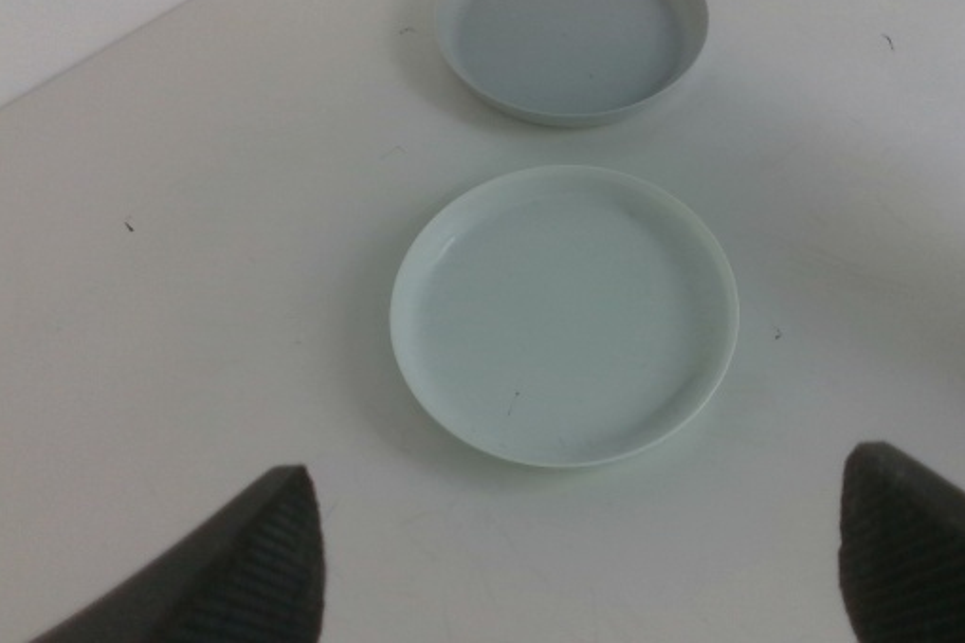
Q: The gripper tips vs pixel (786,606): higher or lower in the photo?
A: higher
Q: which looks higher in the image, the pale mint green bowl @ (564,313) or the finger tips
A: the pale mint green bowl @ (564,313)
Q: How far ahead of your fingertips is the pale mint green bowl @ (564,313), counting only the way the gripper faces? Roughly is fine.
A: about 35 cm
